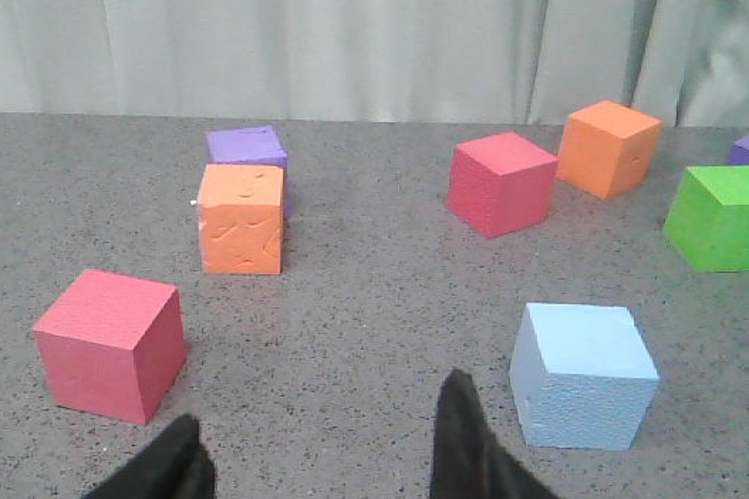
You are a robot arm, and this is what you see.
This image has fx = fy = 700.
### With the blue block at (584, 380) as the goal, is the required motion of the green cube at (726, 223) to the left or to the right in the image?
left

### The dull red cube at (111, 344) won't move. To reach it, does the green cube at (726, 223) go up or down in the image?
down

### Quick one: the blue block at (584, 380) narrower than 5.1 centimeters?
no

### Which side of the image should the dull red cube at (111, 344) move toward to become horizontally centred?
right

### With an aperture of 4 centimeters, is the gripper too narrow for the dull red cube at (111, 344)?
yes

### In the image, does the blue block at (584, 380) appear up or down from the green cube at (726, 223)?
down

